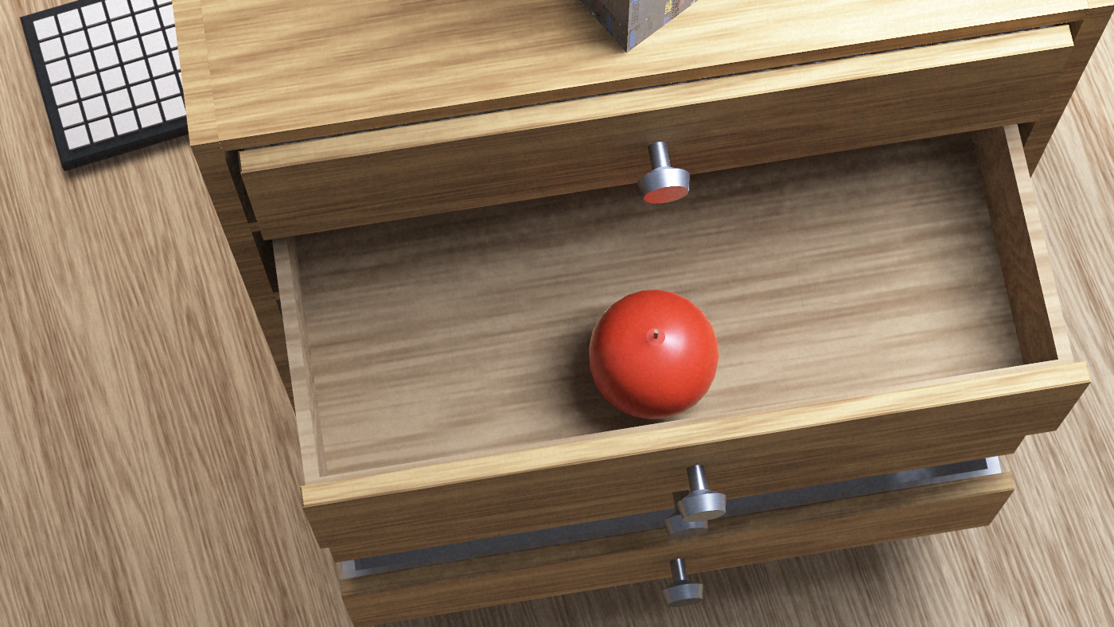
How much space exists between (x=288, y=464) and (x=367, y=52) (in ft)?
2.057

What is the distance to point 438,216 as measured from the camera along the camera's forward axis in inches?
58.13

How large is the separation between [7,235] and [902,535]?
2.342 ft

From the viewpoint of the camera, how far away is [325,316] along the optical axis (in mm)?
1458

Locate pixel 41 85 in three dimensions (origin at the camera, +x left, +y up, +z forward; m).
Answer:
(0.394, 0.174, 1.898)

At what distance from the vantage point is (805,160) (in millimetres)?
1486

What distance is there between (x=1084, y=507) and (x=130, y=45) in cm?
79.7

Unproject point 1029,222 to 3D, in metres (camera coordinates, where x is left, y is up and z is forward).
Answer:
(-0.264, 0.051, 1.387)

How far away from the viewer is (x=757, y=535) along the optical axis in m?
1.574

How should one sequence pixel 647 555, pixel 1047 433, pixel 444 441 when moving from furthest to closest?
pixel 1047 433 → pixel 647 555 → pixel 444 441

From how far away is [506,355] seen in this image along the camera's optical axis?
57.08 inches

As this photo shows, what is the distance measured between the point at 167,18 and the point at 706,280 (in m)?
0.628

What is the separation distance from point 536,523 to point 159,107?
1.800ft

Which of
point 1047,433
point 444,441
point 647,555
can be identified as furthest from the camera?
point 1047,433

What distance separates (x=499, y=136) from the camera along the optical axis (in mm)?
1259

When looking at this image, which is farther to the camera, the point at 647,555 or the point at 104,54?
the point at 104,54

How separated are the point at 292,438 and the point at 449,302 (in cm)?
40.1

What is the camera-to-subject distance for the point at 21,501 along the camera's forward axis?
1812 mm

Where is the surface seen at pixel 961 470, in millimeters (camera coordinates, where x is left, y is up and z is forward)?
(-273, -106, 1675)

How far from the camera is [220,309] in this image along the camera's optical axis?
73.10 inches

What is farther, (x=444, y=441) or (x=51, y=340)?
(x=51, y=340)

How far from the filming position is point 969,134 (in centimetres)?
149.1
